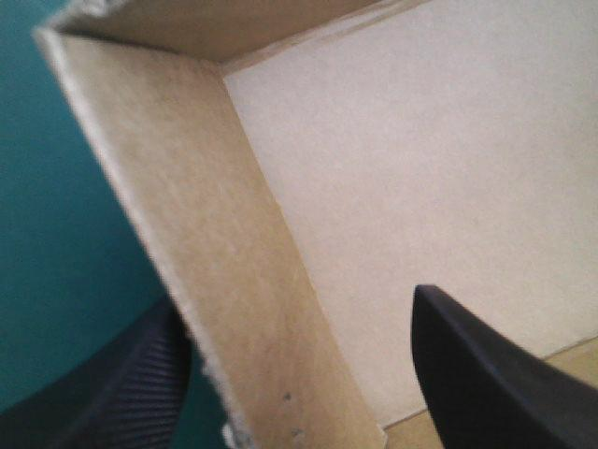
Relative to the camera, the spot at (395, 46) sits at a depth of 20 centimetres.
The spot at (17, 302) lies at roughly 20 centimetres from the camera.
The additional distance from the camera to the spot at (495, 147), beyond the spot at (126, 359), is 12 centimetres.
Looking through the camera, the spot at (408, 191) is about 20 centimetres away.
